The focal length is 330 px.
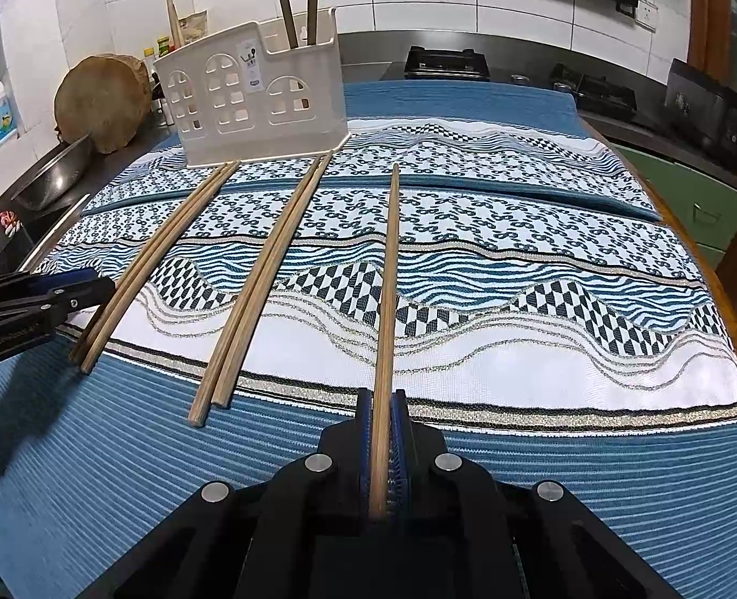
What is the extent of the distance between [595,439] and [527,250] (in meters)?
0.12

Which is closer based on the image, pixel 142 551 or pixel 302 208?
pixel 142 551

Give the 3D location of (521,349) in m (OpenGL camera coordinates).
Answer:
(0.069, -0.022, -0.138)

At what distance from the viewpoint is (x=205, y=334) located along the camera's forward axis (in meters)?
0.16

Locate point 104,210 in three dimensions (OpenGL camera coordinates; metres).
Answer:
(-0.332, 0.116, -0.310)

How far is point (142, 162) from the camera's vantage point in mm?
399

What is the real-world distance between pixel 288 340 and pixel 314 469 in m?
0.09

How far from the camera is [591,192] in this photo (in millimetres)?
220

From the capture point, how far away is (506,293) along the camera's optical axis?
16.1cm

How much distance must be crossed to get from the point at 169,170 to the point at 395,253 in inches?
13.07

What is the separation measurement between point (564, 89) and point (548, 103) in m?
0.33

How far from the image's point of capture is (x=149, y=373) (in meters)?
0.15

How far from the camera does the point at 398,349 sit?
145mm

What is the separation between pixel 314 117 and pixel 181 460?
0.909 feet

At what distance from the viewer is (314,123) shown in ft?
0.88

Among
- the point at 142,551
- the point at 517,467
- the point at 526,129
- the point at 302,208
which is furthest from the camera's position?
the point at 526,129

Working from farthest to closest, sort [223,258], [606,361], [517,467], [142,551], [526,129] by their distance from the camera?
[526,129], [223,258], [606,361], [517,467], [142,551]

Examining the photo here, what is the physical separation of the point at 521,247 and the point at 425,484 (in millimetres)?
157

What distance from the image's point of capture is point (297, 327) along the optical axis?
0.16 metres

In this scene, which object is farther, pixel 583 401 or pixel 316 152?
pixel 316 152

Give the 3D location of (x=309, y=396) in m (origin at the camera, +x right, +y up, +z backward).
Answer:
(-0.025, -0.041, -0.135)

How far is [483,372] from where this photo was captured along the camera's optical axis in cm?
13.3

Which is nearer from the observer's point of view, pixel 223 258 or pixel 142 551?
pixel 142 551
